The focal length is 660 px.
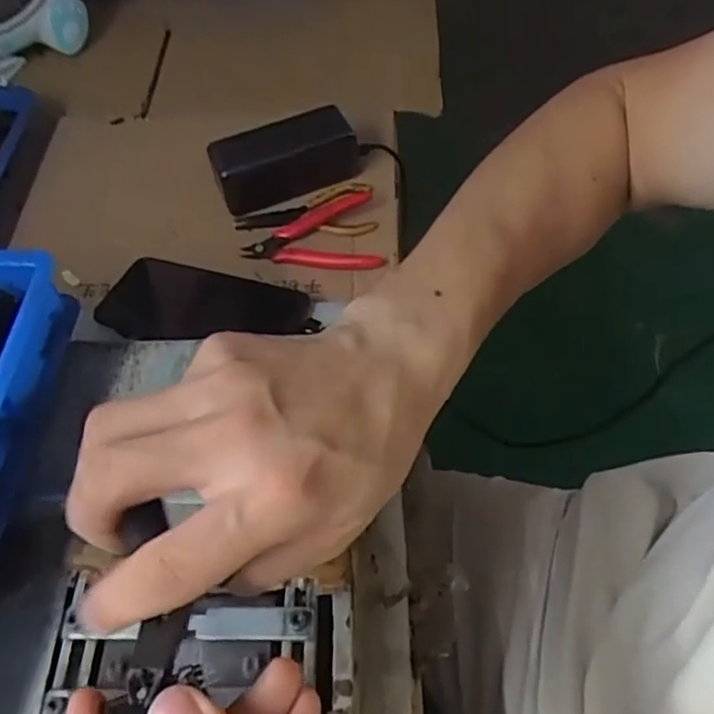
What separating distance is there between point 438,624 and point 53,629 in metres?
0.214

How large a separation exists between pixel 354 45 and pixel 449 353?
79.7 cm

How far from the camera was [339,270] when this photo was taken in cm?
56.8

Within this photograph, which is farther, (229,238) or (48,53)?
(48,53)

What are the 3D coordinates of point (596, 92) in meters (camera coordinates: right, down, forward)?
(0.136, -0.149, 0.372)

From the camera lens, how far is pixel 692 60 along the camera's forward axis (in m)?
0.340

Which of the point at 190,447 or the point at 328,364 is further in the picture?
the point at 328,364

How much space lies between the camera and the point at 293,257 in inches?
22.71

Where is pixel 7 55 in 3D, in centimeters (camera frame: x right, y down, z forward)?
(-38.8, -33.5, 73.1)

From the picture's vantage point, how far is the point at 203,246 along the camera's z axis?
0.584 m

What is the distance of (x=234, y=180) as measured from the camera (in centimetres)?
58.4

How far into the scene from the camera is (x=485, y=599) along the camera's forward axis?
1.731 feet

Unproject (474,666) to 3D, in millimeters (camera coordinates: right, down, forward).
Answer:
(90, 239, 509)

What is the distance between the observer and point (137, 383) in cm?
37.8

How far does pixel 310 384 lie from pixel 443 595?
0.228 m

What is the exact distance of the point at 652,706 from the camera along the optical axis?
0.332 meters

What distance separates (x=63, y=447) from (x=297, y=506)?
0.662 feet

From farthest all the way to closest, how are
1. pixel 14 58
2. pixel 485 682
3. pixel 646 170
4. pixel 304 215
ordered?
1. pixel 14 58
2. pixel 304 215
3. pixel 485 682
4. pixel 646 170

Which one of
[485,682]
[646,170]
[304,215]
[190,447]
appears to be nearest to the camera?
[190,447]

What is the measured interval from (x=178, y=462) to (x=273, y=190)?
0.426 m

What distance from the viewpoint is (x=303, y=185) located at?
1.992ft

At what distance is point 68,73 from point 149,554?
2.426 feet

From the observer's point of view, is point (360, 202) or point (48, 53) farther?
point (48, 53)
